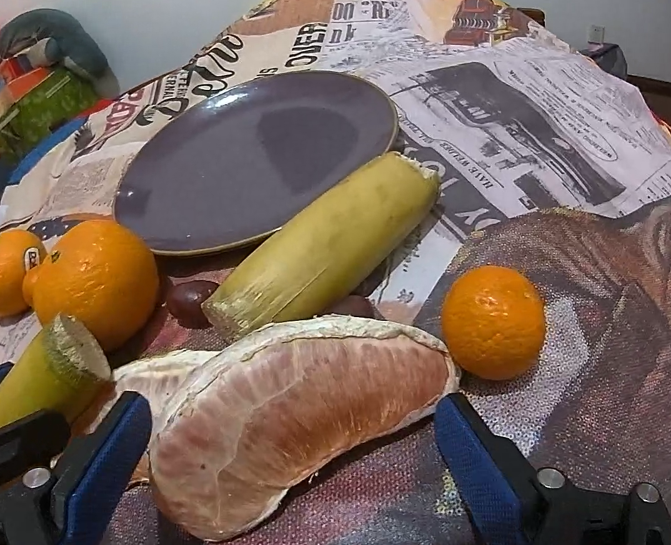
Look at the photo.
far object the pomelo segment @ (296, 432) vs the surface at (534, 477) = the pomelo segment @ (296, 432)
true distance the surface at (534, 477) to the pomelo segment @ (296, 432) = 0.062 m
line length the bench @ (583, 321) to the surface at (395, 377) = 0.084 m
the bench @ (583, 321) z-depth = 0.128 m
the surface at (21, 72) to the surface at (468, 2) straight line = 1.653 m
